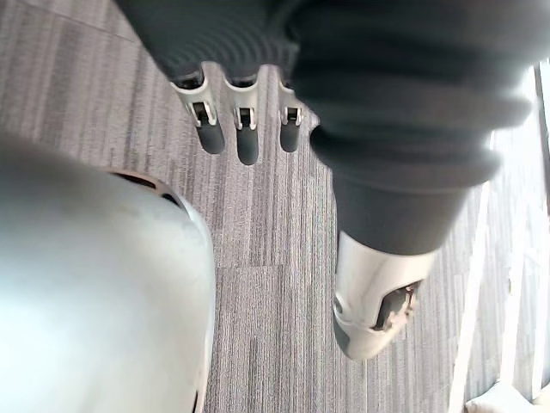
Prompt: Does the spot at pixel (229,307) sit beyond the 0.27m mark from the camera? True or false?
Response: true

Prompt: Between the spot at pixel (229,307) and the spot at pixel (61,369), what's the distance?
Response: 0.521m

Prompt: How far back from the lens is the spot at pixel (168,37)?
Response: 0.069m

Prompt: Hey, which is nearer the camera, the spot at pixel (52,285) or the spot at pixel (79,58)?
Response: the spot at pixel (52,285)

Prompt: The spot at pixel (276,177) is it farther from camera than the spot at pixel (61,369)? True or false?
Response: true

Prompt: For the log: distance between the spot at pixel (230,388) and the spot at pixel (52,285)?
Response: 0.605m

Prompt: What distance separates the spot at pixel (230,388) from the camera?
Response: 0.595m

